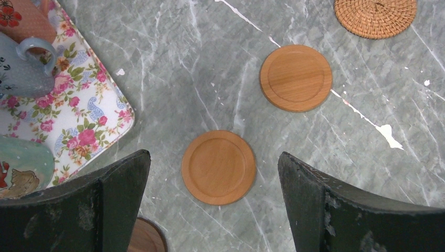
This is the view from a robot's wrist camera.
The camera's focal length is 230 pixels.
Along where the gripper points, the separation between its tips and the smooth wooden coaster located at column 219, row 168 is 5.5 cm.
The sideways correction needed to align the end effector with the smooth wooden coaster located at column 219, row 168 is 0.2 cm to the right.
